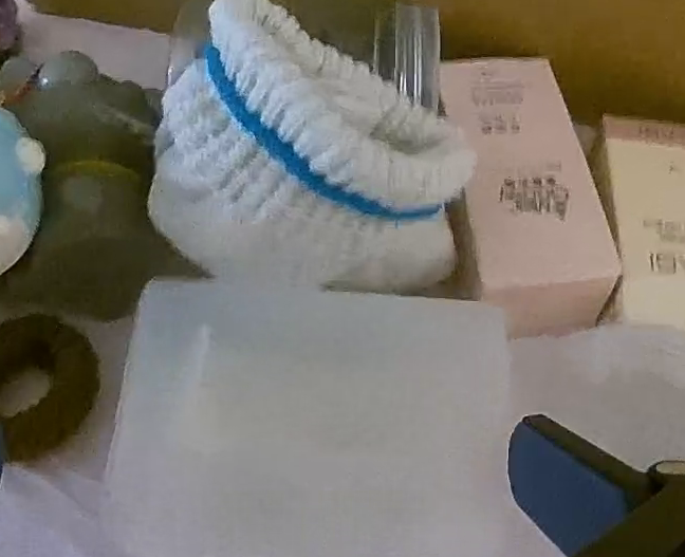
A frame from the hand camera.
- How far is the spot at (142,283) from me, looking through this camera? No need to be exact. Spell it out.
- twenty-one centimetres
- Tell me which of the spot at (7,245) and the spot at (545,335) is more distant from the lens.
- the spot at (545,335)
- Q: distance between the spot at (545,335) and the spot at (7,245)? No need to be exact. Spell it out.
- fourteen centimetres
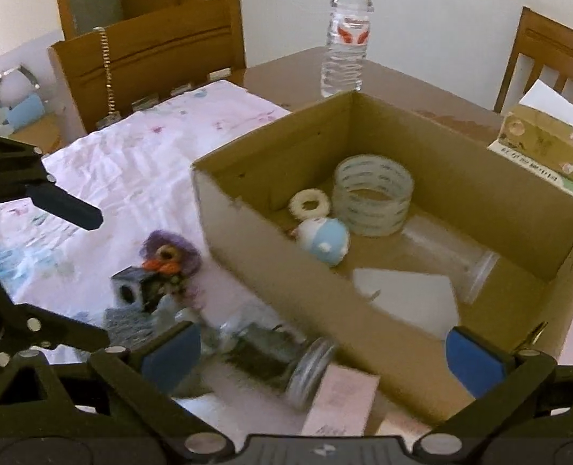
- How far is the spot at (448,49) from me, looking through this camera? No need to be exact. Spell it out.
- one hundred twenty-two centimetres
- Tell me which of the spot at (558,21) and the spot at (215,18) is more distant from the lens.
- the spot at (558,21)
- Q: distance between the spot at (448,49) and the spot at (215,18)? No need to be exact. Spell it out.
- ninety-two centimetres
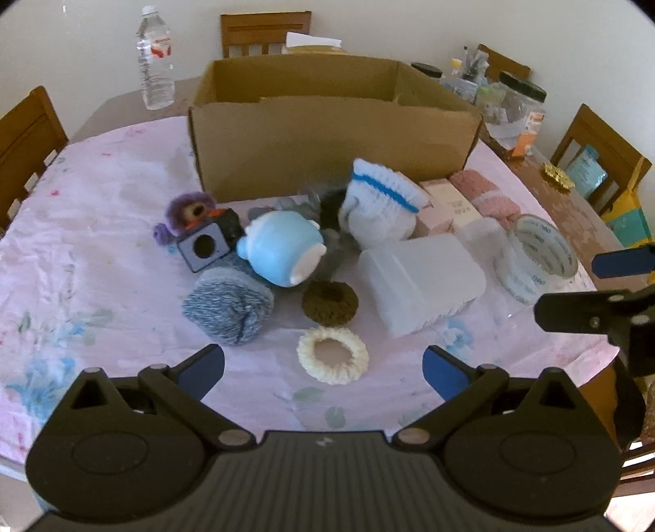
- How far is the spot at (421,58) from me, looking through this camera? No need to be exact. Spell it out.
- one hundred twenty centimetres
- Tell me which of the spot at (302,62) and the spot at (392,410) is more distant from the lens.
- the spot at (302,62)
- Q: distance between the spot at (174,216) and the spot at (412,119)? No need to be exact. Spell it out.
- twenty-three centimetres
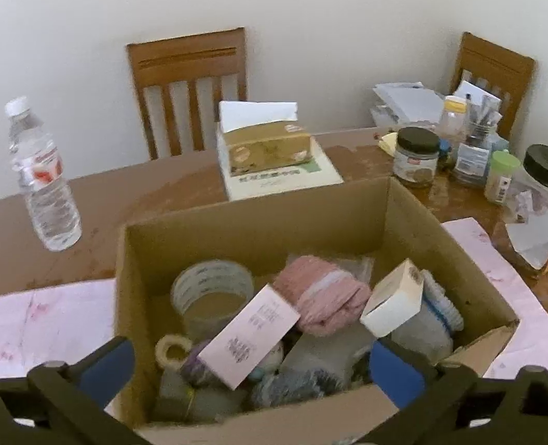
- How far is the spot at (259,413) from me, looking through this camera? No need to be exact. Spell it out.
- twenty centimetres
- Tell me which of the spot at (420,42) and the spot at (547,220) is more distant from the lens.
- the spot at (420,42)
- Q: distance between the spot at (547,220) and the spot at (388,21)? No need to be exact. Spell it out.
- one hundred seventeen centimetres
